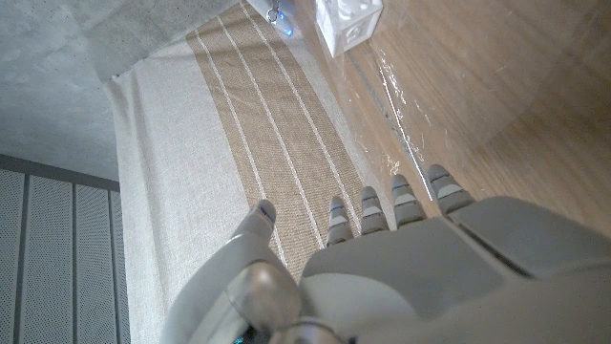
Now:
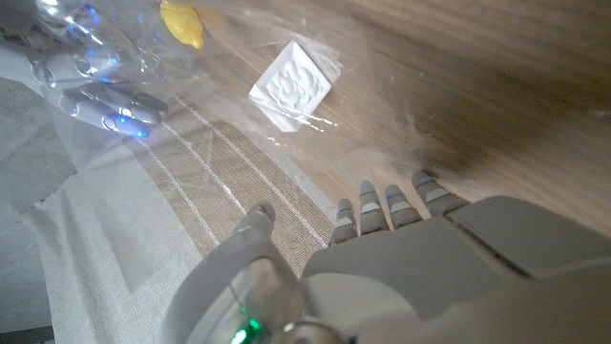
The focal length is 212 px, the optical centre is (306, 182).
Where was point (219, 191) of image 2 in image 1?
[262, 112]
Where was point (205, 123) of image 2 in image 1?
[264, 41]
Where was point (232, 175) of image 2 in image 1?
[277, 101]
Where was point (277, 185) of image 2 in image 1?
[316, 124]
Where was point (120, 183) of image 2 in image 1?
[180, 79]
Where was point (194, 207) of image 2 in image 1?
[237, 120]
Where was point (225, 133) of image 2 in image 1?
[280, 56]
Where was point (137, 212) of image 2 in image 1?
[190, 109]
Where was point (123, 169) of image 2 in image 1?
[184, 66]
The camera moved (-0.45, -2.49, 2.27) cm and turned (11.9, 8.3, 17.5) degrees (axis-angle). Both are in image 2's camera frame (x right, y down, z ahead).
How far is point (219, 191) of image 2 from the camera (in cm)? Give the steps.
In image 1: (262, 112)
Lens distortion: small, but non-square pixels can throw off triangulation
Depth by eye ≈ 64.4 cm
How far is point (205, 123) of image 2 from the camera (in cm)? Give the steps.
In image 1: (264, 41)
Lens distortion: small, but non-square pixels can throw off triangulation
Depth by eye ≈ 77.5 cm
